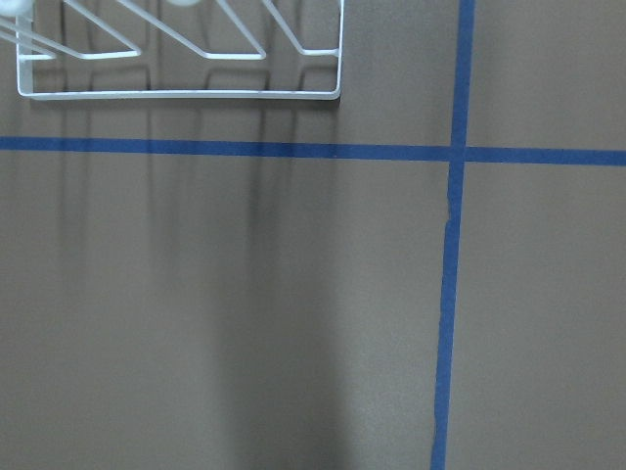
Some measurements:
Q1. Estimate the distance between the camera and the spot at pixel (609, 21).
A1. Approx. 0.286 m

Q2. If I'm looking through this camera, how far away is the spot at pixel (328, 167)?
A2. Approx. 0.313 m

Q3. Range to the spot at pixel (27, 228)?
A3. Approx. 0.341 m

